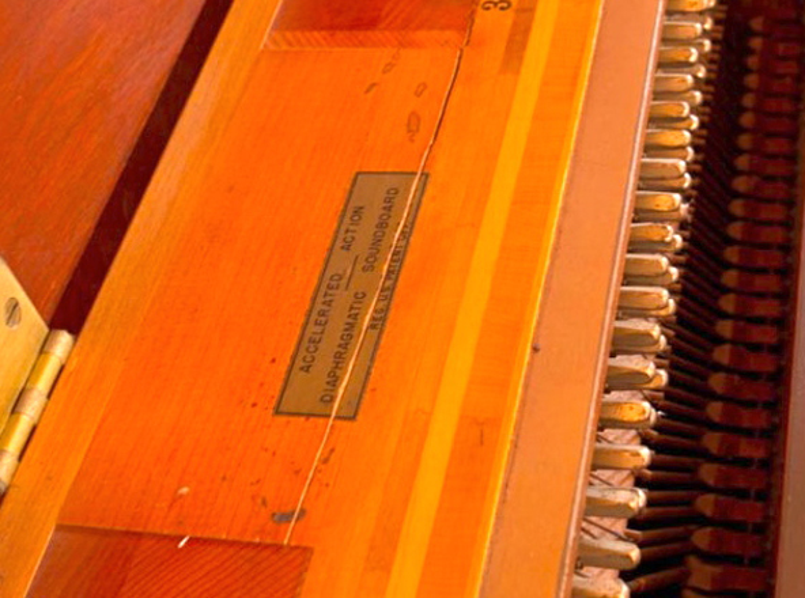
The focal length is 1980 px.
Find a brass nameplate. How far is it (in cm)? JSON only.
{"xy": [352, 295], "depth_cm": 69.4}
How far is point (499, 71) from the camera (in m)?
0.754
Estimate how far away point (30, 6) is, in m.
0.752
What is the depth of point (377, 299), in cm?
69.1
